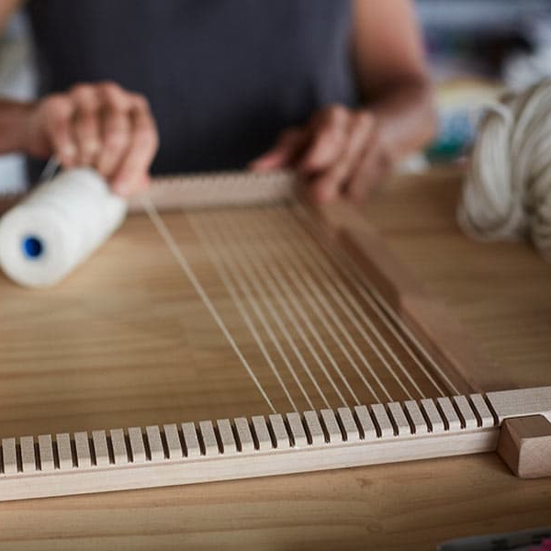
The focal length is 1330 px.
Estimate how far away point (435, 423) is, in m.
0.748
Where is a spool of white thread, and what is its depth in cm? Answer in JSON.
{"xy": [56, 228], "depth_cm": 90.3}
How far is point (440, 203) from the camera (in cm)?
103.4
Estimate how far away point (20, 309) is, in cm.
89.4
